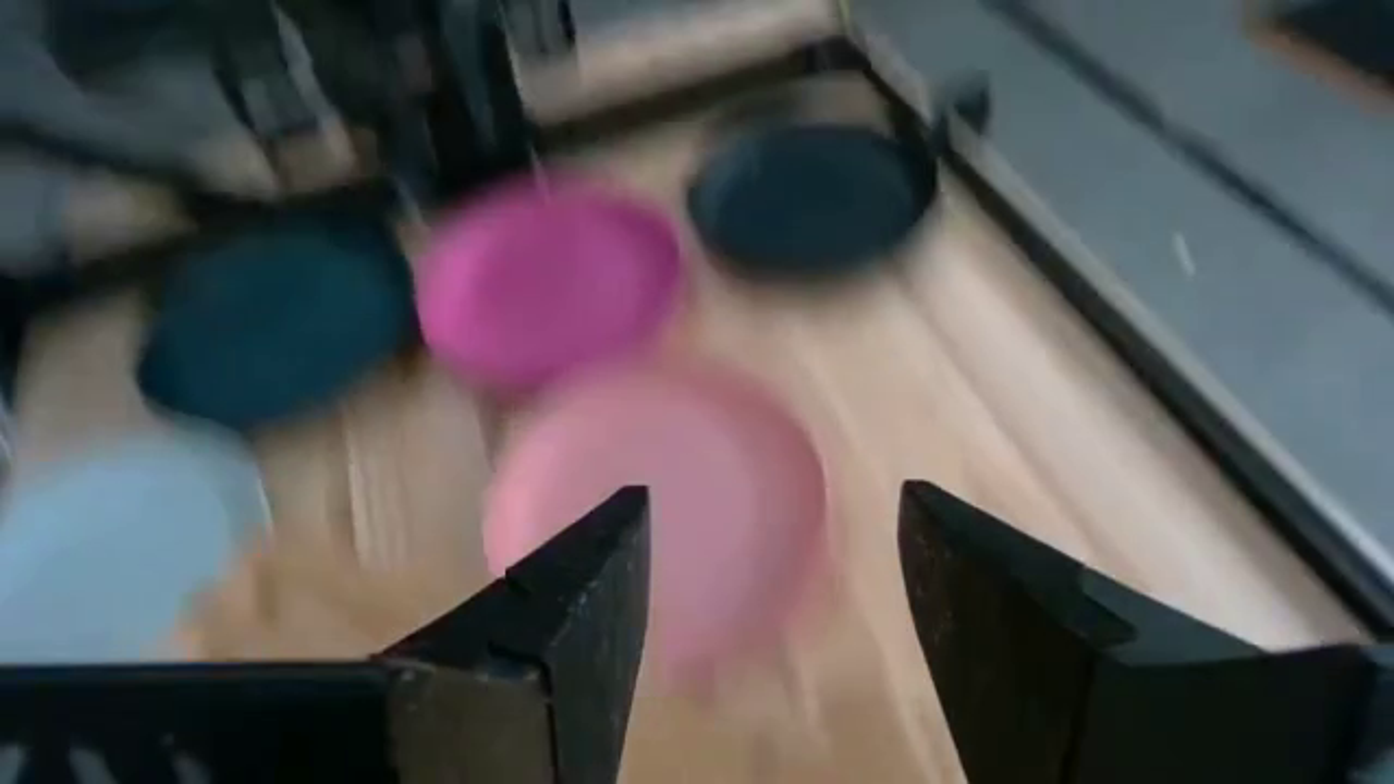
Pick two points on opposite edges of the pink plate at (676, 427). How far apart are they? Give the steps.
Actual span ≈ 20.3 cm
Edges: (528, 420), (804, 587)
Apparent span = √((804 − 528)² + (587 − 420)²) = 323 px
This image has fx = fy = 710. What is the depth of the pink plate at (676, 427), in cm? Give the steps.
Distance = focal length × actual span / apparent span = 710 × 20.3 / 323 = 44.6 cm
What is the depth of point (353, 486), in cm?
45.1
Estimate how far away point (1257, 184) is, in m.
1.761
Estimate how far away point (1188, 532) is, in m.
0.400
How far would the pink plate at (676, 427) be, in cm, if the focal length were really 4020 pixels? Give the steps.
Distance = focal length × actual span / apparent span = 4020 × 20.3 / 323 = 252.7 cm
